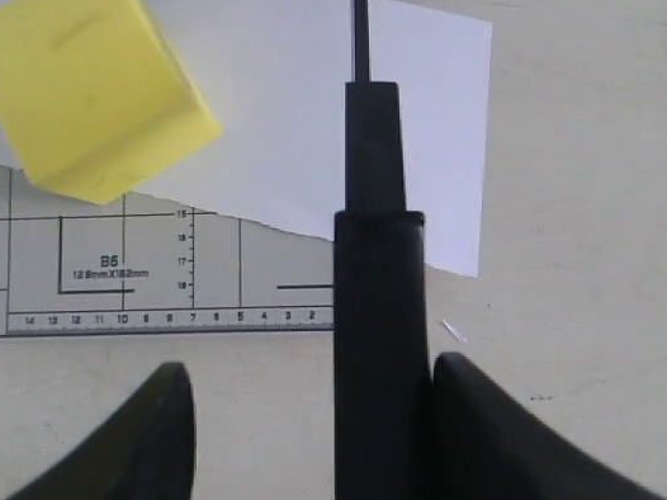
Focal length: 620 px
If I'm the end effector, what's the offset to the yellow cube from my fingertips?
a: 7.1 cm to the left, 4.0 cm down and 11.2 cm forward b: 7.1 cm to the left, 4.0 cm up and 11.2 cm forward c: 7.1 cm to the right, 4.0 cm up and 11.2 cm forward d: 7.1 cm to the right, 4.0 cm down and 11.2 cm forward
b
